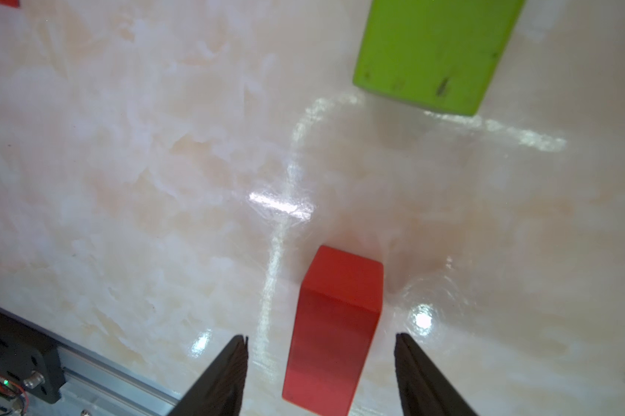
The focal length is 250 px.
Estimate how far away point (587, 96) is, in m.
0.08
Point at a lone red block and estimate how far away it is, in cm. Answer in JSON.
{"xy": [335, 332], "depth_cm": 9.2}
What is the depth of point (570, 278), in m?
0.09
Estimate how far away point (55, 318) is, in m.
0.19
